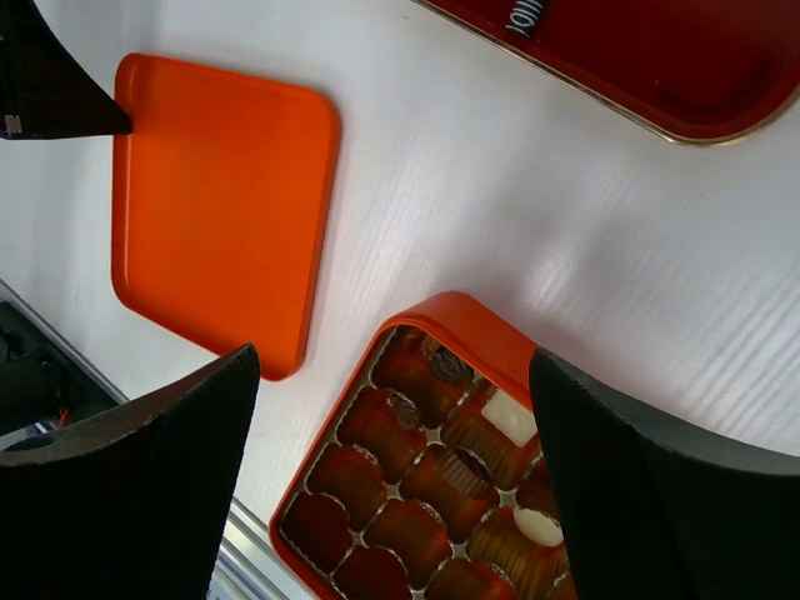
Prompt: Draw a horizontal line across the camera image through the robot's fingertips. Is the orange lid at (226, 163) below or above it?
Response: above

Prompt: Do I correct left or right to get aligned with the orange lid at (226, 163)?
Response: left

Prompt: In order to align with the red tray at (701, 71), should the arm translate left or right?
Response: right

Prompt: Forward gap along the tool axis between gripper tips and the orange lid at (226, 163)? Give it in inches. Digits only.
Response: 7.5

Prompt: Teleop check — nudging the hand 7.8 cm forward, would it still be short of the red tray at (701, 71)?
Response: yep

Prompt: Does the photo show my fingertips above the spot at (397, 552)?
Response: yep

